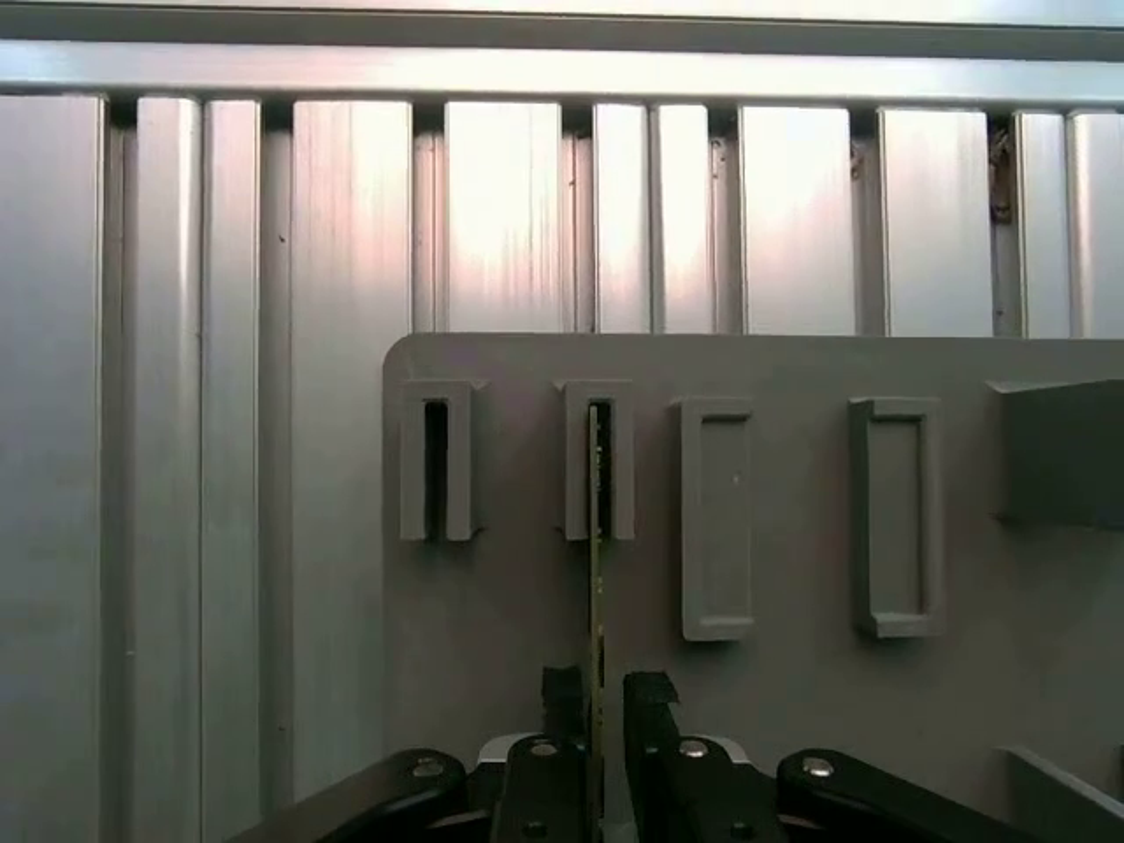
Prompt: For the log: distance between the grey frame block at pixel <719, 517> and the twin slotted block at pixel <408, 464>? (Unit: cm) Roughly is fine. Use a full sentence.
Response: The twin slotted block at pixel <408, 464> lies at a distance from the grey frame block at pixel <719, 517> of about 7 centimetres.

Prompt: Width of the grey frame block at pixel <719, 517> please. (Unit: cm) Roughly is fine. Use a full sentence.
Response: To grasp the grey frame block at pixel <719, 517>, the gripper must open about 2 centimetres.

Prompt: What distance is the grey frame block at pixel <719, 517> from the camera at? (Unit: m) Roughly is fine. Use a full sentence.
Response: From the lens, the grey frame block at pixel <719, 517> is about 0.17 metres away.

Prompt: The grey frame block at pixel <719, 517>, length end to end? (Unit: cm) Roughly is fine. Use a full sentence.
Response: A ruler laid along the grey frame block at pixel <719, 517> would read about 6 centimetres.

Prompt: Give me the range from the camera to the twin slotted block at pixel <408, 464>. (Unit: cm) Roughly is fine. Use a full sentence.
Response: In this image, the depth of the twin slotted block at pixel <408, 464> is roughly 16 centimetres.

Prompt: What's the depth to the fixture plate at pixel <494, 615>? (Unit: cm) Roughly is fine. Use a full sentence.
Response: The distance from the camera to the fixture plate at pixel <494, 615> is 17 centimetres.

